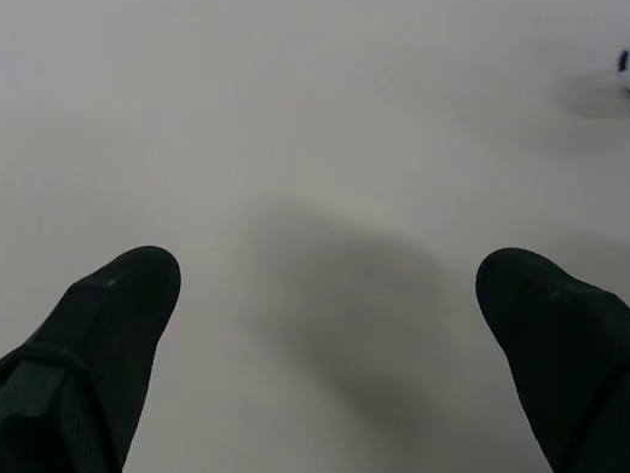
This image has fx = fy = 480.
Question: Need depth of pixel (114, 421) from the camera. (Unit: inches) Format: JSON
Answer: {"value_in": 3}

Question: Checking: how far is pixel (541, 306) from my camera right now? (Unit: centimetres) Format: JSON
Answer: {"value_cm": 8}

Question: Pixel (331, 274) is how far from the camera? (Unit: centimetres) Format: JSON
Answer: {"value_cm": 13}

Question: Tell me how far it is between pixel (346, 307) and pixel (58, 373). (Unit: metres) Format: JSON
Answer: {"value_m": 0.08}

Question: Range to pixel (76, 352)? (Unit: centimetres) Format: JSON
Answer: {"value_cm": 6}

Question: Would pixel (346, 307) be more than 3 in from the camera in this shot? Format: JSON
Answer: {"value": true}

